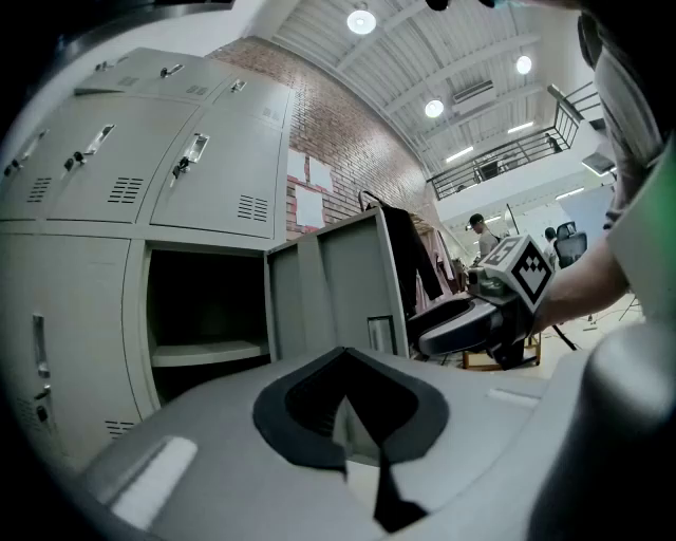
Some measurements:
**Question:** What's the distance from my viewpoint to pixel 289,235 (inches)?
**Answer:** It's about 33.5 inches away.

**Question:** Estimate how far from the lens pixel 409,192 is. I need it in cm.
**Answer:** 260.7 centimetres or so.

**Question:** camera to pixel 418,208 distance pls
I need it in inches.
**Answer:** I'd estimate 108.9 inches.

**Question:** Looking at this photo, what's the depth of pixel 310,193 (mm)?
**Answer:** Pixel 310,193 sits about 1024 millimetres away.

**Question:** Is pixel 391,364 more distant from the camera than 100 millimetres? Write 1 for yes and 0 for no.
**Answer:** 0

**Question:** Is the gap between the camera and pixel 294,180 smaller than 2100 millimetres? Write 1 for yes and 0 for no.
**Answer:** 1

